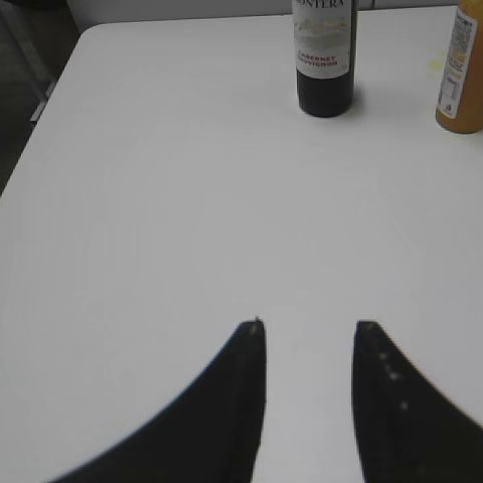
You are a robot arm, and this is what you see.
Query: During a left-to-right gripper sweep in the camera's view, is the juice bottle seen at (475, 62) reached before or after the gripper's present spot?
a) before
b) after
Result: b
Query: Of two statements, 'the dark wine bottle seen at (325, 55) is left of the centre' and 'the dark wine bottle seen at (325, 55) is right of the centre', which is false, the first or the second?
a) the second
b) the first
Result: b
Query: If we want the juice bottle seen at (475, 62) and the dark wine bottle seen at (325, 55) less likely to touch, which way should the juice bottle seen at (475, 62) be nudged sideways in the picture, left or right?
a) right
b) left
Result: a
